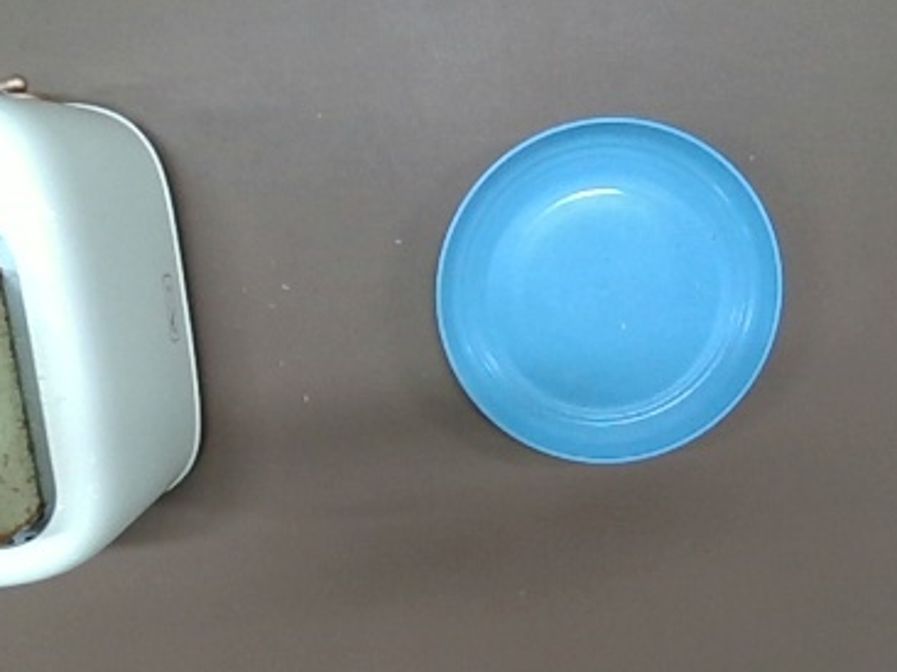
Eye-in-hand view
the blue plate - width (inches): 7.8
the blue plate depth from viewpoint (inches): 22.1
